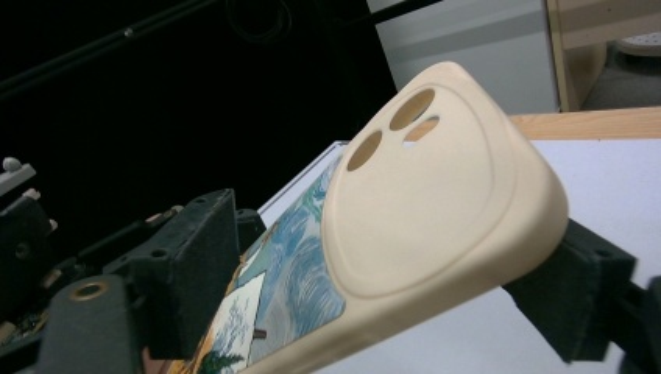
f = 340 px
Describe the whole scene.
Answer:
A cream phone case with camera holes and a painting-like picture on it is tilted up between the dark jaws of a gripper. Behind it is a white surface with a light wooden edge. The upper left of the background is very dark, and a pale grey panel stands at the upper right.
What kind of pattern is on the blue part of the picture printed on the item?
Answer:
It has swirling, brushstroke-like lines in blue and white.
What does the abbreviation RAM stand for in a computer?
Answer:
Random access memory
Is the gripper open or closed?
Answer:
The gripper looks open, with its dark jaws apart on either side of the item.
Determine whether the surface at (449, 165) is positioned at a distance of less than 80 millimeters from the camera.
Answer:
Yes.
